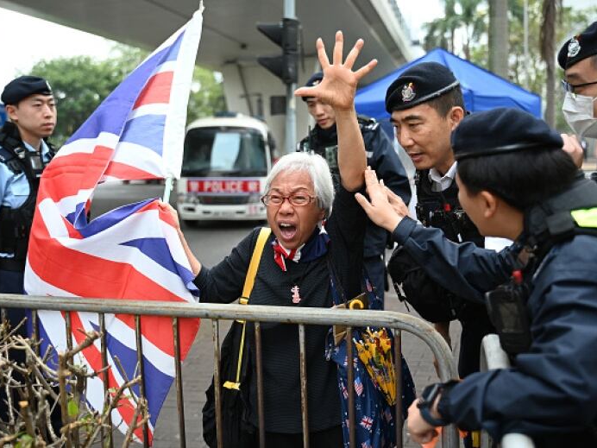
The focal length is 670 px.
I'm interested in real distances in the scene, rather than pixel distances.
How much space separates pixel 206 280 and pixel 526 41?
4022 cm

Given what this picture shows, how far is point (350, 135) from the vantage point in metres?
2.28

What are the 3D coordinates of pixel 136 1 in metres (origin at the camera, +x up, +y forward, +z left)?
(5.45, 16.25, 3.96)

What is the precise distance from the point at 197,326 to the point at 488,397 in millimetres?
1479

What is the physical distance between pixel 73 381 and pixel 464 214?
4.97 ft

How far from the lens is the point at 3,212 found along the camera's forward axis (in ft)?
11.0

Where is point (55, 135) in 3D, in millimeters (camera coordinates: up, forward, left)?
(7848, 58469, 21449)

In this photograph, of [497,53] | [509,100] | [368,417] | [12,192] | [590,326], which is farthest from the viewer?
[497,53]

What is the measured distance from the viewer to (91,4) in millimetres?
16232

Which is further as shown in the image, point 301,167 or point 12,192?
point 12,192

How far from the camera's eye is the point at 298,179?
2555 mm

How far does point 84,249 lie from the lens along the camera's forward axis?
275 cm

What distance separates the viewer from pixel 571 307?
1410 millimetres

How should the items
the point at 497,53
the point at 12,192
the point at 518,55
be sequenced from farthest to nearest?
1. the point at 518,55
2. the point at 497,53
3. the point at 12,192

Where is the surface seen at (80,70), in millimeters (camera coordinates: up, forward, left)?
(13512, 58294, 19168)

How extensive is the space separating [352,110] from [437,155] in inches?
19.0

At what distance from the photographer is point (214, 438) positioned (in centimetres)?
263

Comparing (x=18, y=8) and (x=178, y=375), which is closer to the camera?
(x=178, y=375)

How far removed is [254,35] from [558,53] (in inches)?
854

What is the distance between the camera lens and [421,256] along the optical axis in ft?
6.94

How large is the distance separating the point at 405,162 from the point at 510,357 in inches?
227

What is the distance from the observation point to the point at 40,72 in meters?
57.4

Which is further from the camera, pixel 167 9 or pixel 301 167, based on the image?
pixel 167 9
